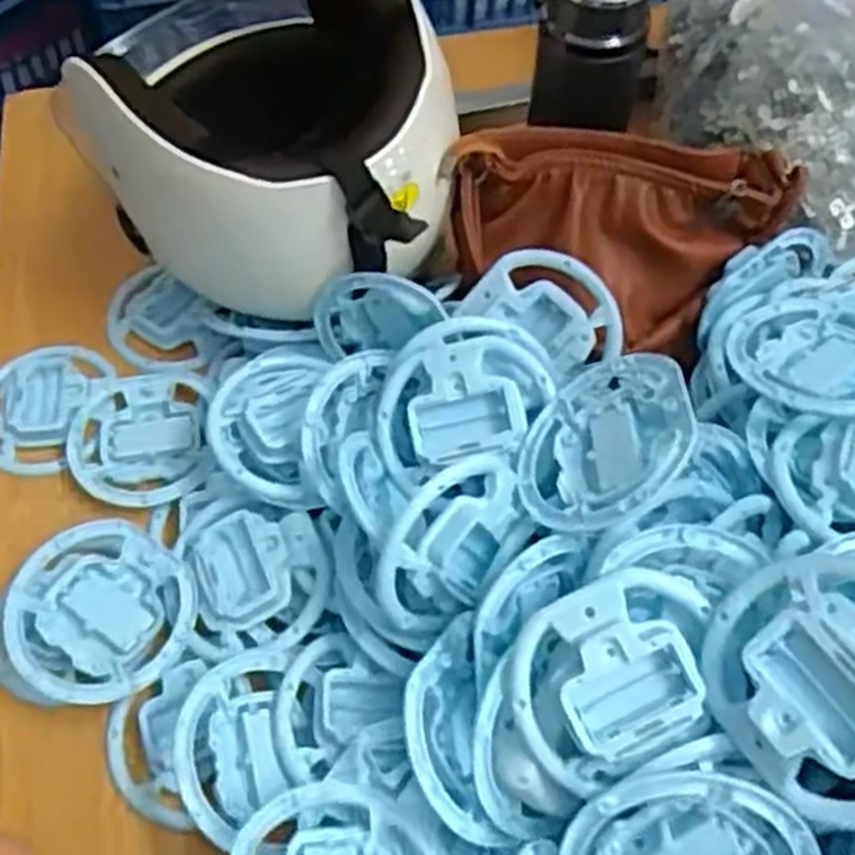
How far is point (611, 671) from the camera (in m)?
0.442
